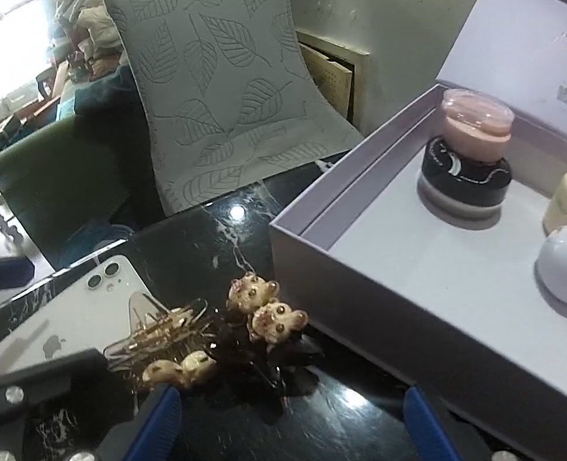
[INFO] the point at (250, 413) distance to camera: 15.6 centimetres
[INFO] the point at (282, 168) distance from lens: 75.6 centimetres
[INFO] viewer distance to the point at (392, 277): 20.2 centimetres
[INFO] farther from camera (the point at (55, 30) vs the point at (177, 120)): the point at (55, 30)
[INFO] distance the point at (392, 277) to the point at (282, 168): 58.0 centimetres
